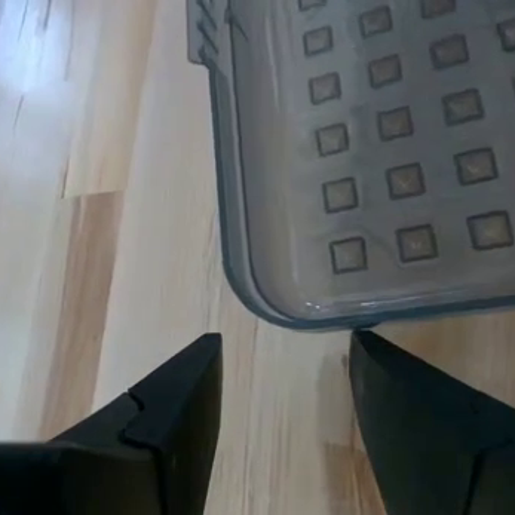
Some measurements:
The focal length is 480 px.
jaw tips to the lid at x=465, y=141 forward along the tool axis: 0.030 meters
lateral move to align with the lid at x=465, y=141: 0.046 meters right
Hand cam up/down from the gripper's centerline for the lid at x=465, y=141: Up
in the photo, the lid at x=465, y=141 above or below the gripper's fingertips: Above
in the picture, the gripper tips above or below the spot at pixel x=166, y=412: Above
